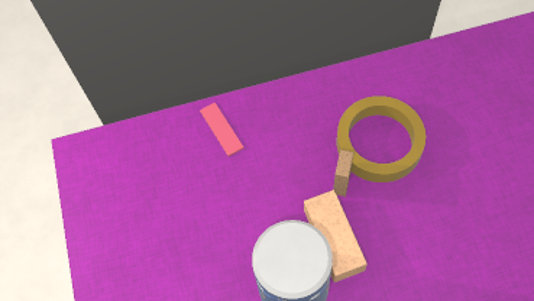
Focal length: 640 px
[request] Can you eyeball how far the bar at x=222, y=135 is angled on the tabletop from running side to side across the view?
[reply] About 60 degrees
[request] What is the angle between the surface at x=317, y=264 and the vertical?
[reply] About 90 degrees
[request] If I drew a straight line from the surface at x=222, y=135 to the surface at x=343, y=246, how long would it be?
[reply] About 202 millimeters
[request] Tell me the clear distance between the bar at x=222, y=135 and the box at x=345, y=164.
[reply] About 115 millimeters
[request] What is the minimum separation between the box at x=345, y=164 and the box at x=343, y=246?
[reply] About 6 millimeters
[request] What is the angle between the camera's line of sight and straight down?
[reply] About 26 degrees
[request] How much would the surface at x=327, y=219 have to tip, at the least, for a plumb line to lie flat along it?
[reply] About 90 degrees
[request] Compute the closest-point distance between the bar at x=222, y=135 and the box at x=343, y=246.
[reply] About 105 millimeters
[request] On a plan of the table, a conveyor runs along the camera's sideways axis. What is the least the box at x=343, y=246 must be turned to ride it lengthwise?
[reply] About 70 degrees
